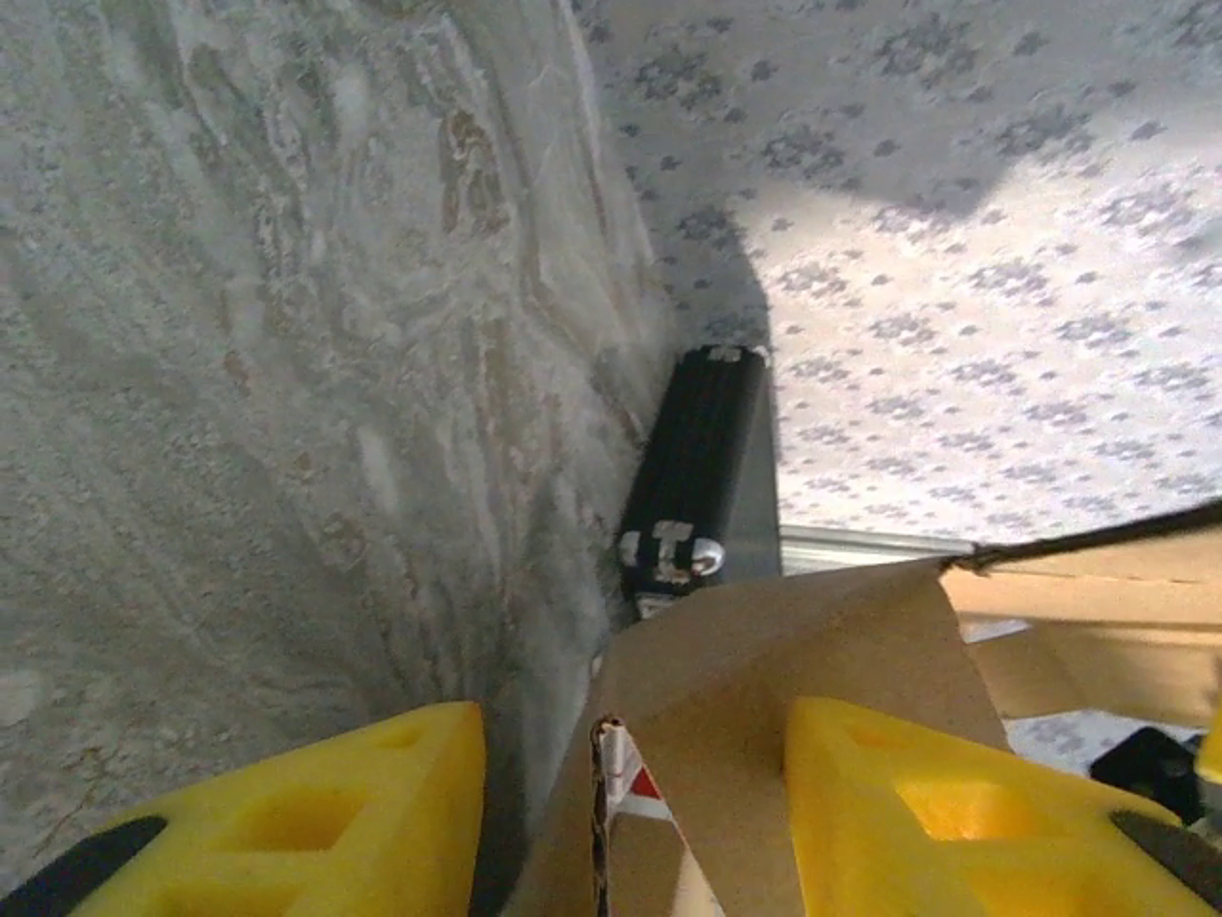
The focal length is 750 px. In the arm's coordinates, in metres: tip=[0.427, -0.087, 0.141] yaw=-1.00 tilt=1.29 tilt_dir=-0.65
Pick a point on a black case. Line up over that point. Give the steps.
Black case: pixel (697, 459)
Where the gripper would land: (630, 741)
Gap right in the picture ≈ 0.394 m
Gap up in the picture ≈ -0.010 m (measured in the arm's xy plane; from this camera angle, the point appears above the landing spot)
Picture right, in the arm's axes = (cos(yaw), sin(yaw)) = (cos(-1.00), sin(-1.00)) = (0.540, -0.841)
Picture up, in the arm's axes = (-sin(yaw), cos(yaw)) = (0.841, 0.540)
Move = gap right × picture right + gap up × picture up = 0.394 × (0.540, -0.841) + (-0.010) × (0.841, 0.540) = (0.204, -0.337) m
Goal = tip + move = (0.427, -0.087) + (0.204, -0.337) = (0.631, -0.424) m
Length of the move = √(0.204² + (-0.337)²) = 0.394 m
Lined up to begin with (within 0.02 m)? 0.394 ≥ 0.02, so no
